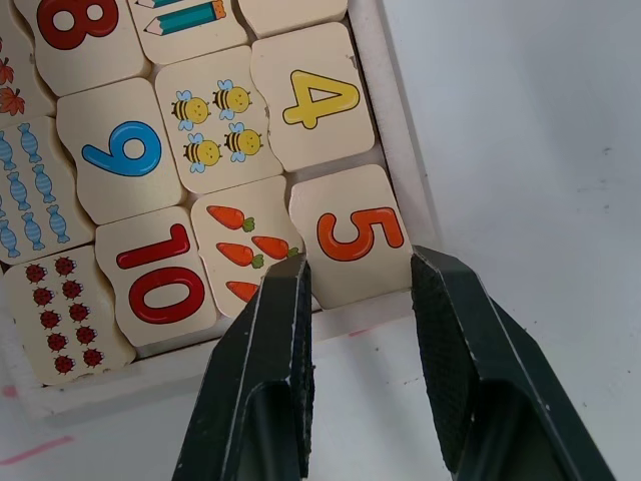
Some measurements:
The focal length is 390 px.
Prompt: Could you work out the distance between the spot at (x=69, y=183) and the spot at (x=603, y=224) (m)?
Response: 0.154

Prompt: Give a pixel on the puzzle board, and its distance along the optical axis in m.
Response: (x=393, y=130), 0.108 m

